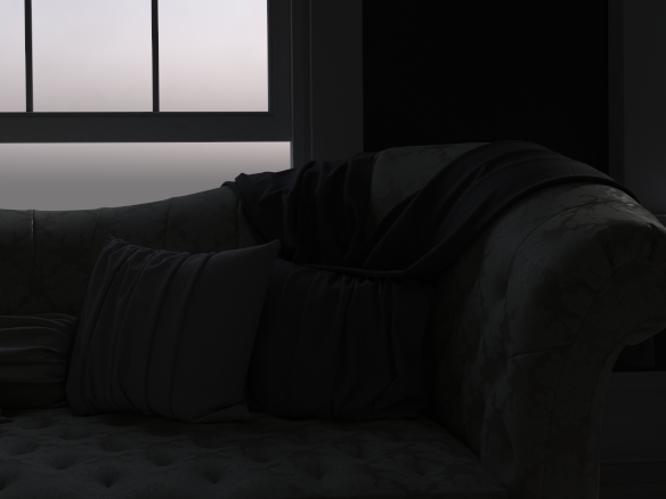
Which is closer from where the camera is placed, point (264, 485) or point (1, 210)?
point (264, 485)

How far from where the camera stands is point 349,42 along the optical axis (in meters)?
3.44

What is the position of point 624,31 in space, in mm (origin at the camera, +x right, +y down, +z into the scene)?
(1025, -770, 3576)

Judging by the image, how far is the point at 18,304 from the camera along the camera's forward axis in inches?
109

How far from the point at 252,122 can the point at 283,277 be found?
101 cm

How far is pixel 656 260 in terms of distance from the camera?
199cm

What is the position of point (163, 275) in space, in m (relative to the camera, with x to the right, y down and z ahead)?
(-0.43, 0.06, 2.55)

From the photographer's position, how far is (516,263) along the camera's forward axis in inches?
85.3

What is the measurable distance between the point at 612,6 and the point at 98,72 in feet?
6.07

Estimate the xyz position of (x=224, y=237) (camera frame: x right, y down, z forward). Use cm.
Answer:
(-31, -3, 286)

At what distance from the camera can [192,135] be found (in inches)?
136

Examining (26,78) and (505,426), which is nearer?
(505,426)

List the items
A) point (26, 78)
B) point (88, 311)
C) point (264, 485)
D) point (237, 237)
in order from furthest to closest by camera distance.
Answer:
point (26, 78) > point (237, 237) > point (88, 311) > point (264, 485)

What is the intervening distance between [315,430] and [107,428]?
486 mm

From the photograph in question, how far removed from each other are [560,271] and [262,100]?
5.75ft

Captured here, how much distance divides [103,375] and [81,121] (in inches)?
47.0

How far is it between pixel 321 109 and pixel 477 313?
130cm

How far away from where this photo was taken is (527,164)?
2.46 meters

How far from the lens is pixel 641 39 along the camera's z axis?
3.59 m

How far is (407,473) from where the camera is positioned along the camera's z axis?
2061 millimetres

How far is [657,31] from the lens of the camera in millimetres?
3594

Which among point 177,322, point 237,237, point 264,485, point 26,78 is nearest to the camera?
point 264,485

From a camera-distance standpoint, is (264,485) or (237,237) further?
(237,237)
